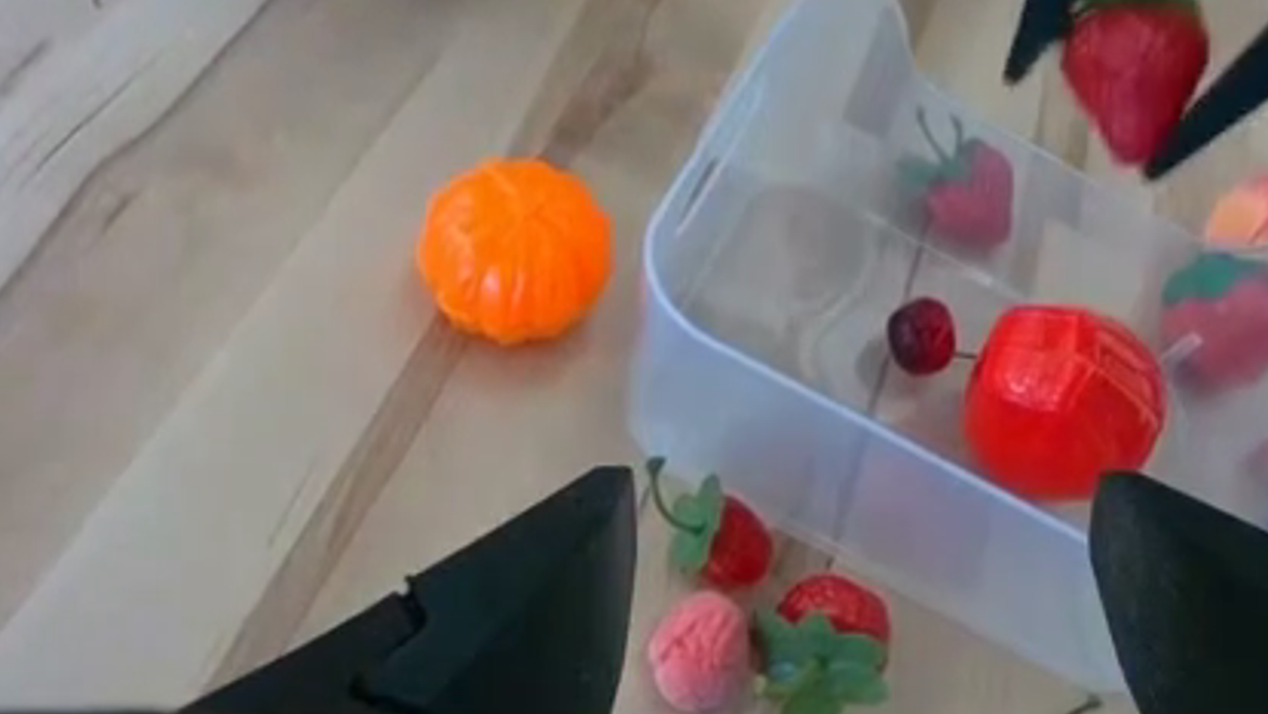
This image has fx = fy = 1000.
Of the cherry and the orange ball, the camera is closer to the orange ball.
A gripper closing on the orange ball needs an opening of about 52 mm.
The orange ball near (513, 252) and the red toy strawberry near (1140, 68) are 162 mm apart.
